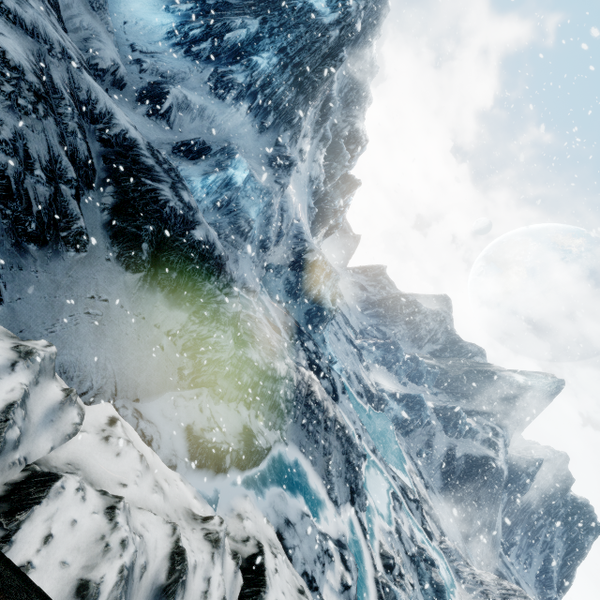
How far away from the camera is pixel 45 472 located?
4273 millimetres

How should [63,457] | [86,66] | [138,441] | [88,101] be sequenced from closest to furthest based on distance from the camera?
[63,457]
[138,441]
[88,101]
[86,66]

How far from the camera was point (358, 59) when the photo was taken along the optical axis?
125ft

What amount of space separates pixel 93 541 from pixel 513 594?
37.1m

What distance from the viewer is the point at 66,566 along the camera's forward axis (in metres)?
3.64

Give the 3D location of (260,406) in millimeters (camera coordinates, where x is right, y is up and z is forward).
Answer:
(-1583, -4229, 11922)

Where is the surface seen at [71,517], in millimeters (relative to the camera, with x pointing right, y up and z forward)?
(-3002, -2854, 3945)

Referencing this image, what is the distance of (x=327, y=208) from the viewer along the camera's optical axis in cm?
3962

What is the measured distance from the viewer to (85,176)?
25.4 feet

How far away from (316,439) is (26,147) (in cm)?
1448

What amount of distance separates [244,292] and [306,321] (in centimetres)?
918

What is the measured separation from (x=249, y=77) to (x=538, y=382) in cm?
8219

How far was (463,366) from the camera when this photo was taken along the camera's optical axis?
69750 millimetres

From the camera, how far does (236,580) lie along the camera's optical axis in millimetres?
6227

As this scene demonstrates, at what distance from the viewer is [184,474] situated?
7.41 m

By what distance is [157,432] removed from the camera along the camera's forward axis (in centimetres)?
729

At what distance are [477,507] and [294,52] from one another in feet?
201

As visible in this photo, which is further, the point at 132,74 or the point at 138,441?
the point at 132,74

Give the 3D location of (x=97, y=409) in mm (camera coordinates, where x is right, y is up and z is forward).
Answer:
(-4152, -2234, 6137)

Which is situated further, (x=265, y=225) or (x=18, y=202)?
(x=265, y=225)

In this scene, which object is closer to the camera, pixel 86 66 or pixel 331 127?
pixel 86 66

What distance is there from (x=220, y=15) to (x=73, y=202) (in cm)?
2328

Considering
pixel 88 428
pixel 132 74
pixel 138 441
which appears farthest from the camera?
pixel 132 74
